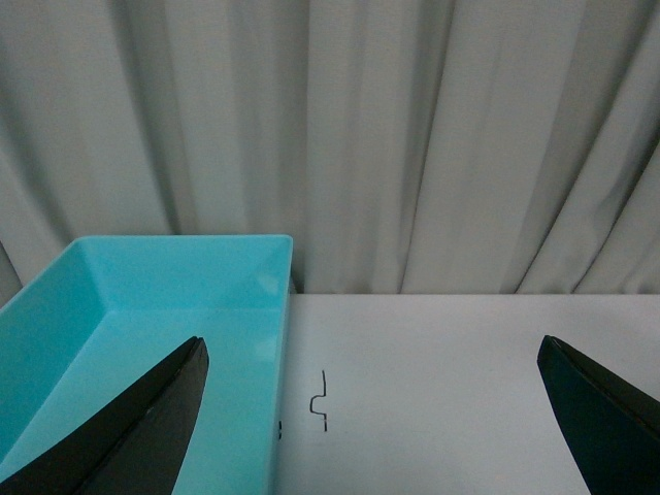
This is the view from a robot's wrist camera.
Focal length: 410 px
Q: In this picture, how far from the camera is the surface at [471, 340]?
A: 0.469 meters.
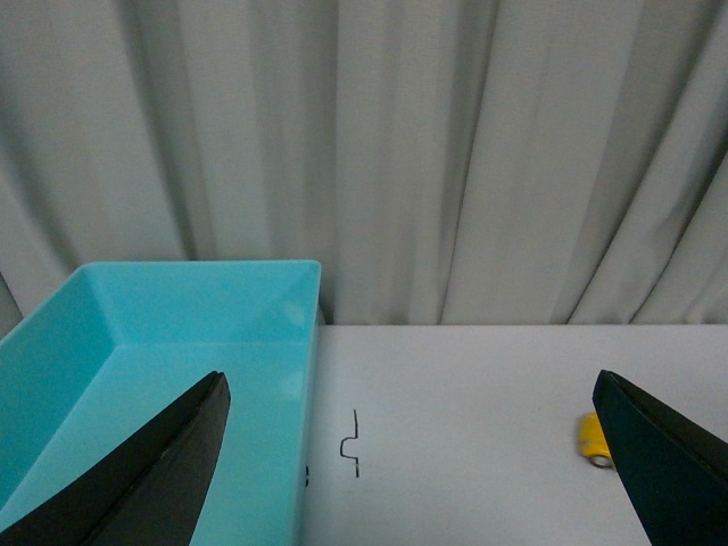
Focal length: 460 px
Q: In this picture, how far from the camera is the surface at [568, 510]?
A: 0.348 meters.
